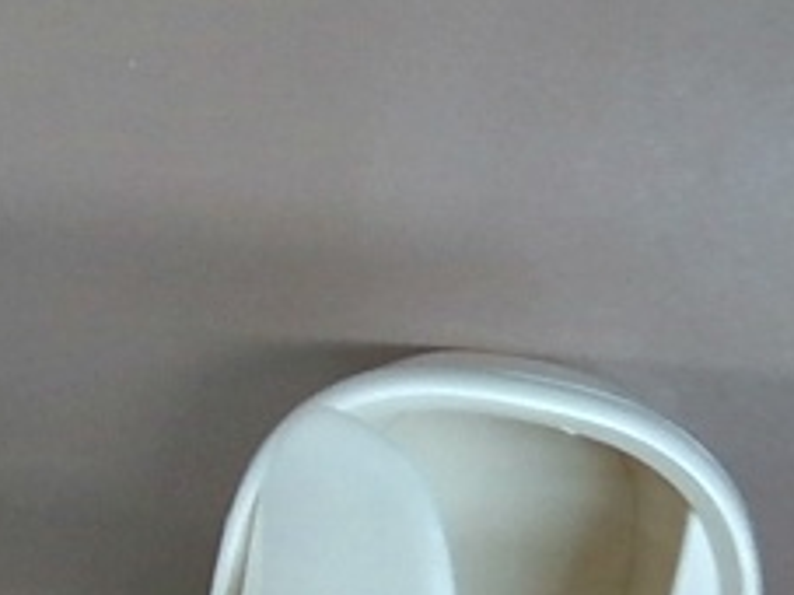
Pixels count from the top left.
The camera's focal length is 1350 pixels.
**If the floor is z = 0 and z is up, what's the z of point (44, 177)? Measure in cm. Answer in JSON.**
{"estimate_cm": 0.0}

